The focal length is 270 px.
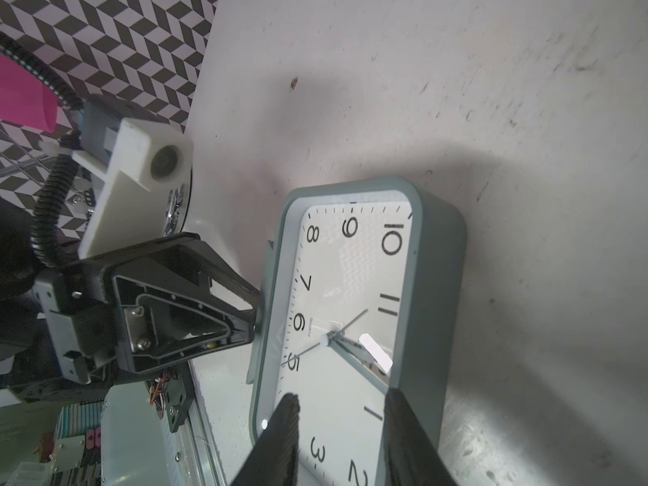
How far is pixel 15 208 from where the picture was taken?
0.18 metres

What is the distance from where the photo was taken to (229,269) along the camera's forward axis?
0.608 feet

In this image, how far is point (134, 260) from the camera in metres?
0.16

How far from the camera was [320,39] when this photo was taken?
0.23m

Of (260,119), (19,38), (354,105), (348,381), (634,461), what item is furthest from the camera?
(19,38)

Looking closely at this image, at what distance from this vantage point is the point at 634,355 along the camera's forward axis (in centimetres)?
8.6

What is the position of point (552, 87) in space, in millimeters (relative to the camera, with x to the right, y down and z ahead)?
(91, -58, 112)

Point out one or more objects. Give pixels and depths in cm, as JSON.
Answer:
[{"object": "alarm clock", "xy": [345, 294], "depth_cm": 14.1}]

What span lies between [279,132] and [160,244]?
0.452 ft

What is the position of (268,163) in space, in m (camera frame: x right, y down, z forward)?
(-0.051, -0.070, 0.257)

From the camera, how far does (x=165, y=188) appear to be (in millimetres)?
157

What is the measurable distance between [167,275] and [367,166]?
135 mm

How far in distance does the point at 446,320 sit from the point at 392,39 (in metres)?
0.16

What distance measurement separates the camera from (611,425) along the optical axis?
87 millimetres

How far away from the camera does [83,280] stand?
0.15 m

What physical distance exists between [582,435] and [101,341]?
22.9 cm

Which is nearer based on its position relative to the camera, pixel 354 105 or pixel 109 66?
pixel 354 105

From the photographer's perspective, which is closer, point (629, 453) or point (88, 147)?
point (629, 453)
